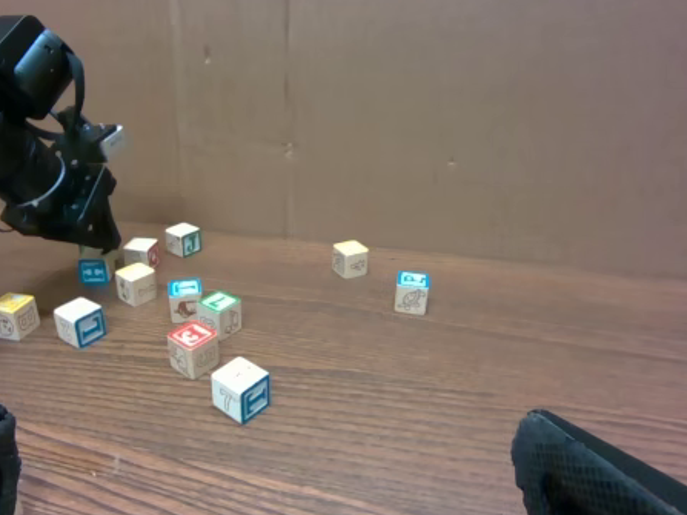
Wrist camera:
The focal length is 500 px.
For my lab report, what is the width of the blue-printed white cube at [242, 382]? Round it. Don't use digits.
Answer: four centimetres
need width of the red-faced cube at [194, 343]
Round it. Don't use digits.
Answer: four centimetres
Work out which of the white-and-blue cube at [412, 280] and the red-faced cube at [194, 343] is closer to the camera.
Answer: the red-faced cube
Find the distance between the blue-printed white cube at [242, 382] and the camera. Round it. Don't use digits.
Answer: thirty-five centimetres
